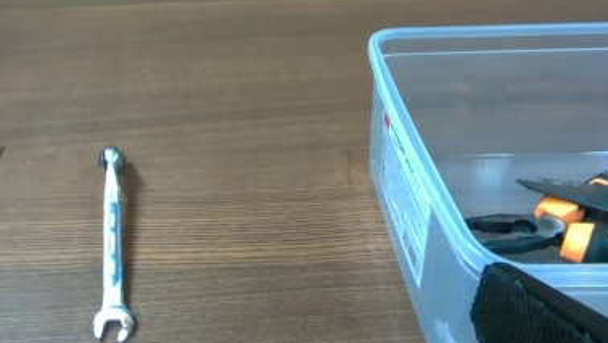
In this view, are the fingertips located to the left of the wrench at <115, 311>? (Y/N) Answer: N
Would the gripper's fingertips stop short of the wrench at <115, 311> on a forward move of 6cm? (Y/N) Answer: Y
